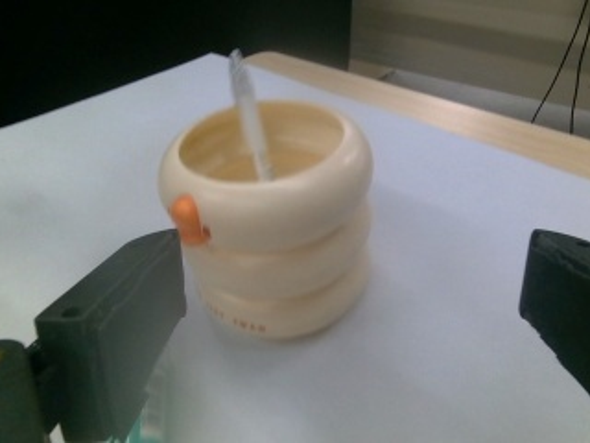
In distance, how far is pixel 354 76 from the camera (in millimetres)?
534

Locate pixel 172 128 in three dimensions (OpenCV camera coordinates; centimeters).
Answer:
(-12.7, -9.7, 42.5)

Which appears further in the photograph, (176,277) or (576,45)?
(576,45)

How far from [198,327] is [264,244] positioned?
9.1 centimetres

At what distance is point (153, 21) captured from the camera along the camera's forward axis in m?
0.78

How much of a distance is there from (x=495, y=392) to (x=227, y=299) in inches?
5.33

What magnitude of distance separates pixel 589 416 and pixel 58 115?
1.813 ft

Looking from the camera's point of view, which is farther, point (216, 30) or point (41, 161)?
point (216, 30)

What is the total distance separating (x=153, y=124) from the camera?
0.43m

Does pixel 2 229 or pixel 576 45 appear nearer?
pixel 2 229

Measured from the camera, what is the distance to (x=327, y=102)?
0.44 meters

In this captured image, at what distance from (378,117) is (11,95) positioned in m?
0.62

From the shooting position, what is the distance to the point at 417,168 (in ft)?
1.06

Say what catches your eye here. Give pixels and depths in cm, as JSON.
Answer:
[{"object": "cup", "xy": [268, 222], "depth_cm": 16.1}]

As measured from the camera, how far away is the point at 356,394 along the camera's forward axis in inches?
7.51

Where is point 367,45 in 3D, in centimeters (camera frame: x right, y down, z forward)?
(30.0, -72.1, 162.1)

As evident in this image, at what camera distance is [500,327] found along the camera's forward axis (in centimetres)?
20.7

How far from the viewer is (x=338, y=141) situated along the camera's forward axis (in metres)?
0.20
